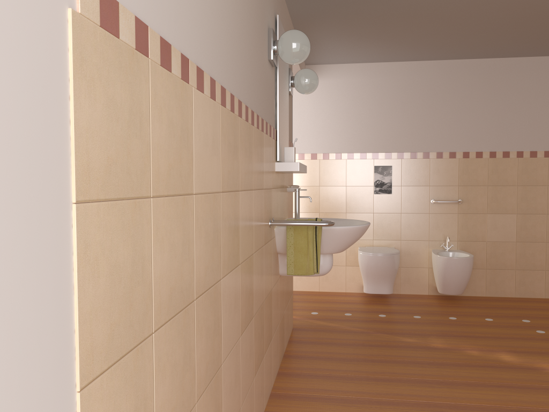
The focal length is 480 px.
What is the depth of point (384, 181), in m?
4.671
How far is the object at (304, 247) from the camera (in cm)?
252.7
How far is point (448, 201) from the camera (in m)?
4.540
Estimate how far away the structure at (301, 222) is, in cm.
246.5
